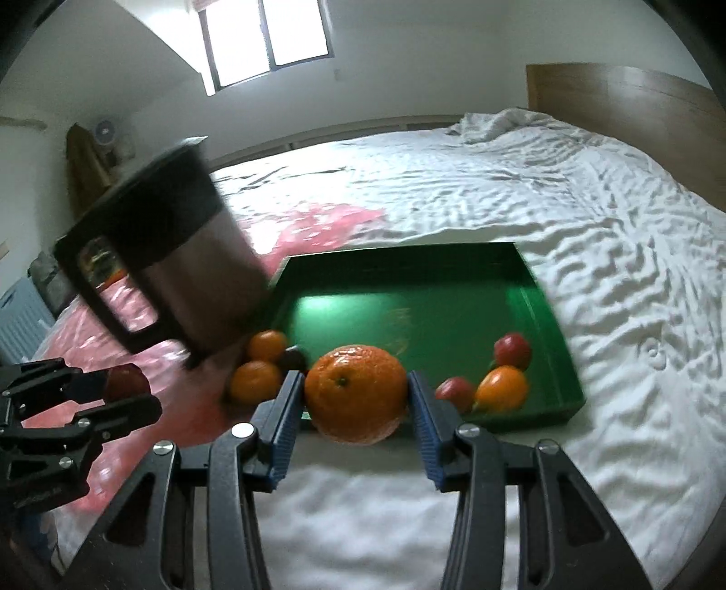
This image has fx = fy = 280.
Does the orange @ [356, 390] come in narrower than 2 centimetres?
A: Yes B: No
B: No

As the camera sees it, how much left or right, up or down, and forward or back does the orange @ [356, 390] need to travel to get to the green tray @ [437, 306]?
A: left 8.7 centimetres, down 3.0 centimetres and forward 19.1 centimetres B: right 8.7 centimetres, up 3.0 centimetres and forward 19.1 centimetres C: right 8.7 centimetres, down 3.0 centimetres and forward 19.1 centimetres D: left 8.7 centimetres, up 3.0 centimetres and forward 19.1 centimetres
B: right 8.7 centimetres, up 3.0 centimetres and forward 19.1 centimetres

